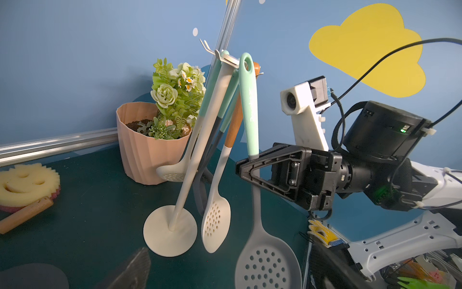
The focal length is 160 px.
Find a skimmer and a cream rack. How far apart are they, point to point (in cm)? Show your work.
Skimmer: pixel (265, 265), depth ≈ 23.8 cm
Cream rack: pixel (169, 231), depth ≈ 41.9 cm
Gap across the image ≈ 20.8 cm
Depth gap = 41.9 - 23.8 = 18.1 cm
Total distance = √(gap across the image² + depth gap²) = √(20.8² + 18.1²) = 27.6 cm
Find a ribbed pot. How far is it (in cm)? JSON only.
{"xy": [142, 155], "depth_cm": 41.8}
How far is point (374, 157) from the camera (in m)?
0.211
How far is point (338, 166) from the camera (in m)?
0.191
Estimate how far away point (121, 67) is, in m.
0.446
